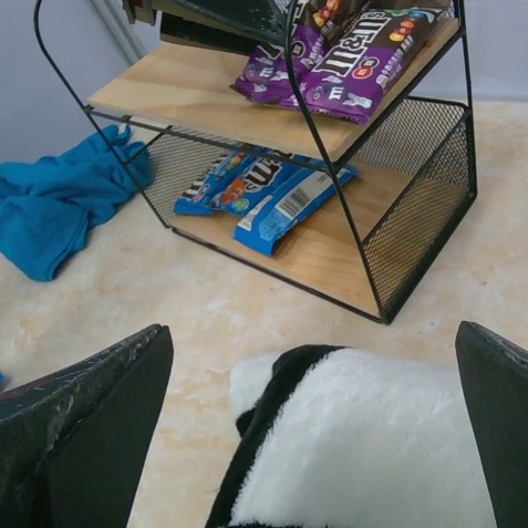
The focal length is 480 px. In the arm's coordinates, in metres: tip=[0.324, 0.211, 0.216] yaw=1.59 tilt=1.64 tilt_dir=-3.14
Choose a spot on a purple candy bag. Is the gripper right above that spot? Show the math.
Purple candy bag: pixel (351, 80)
Where the gripper would land: (350, 407)
Error right in the image: about 0.018 m
Error up in the image: about 0.183 m
Image right, in the arm's axes = (cos(yaw), sin(yaw)) = (cos(1.59), sin(1.59)) = (-0.019, 1.000)
Image up, in the arm's axes = (-sin(yaw), cos(yaw)) = (-1.000, -0.019)
Move = error right * image right + error up * image up = 0.018 * (-0.019, 1.000) + 0.183 * (-1.000, -0.019) = (-0.183, 0.015) m
Goal = tip + move = (0.324, 0.211) + (-0.183, 0.015) = (0.141, 0.226) m
Distance to move = sqrt((-0.183)^2 + 0.015^2) = 0.184 m
Lined up (within 0.02 m)? 0.184 >= 0.02, so no
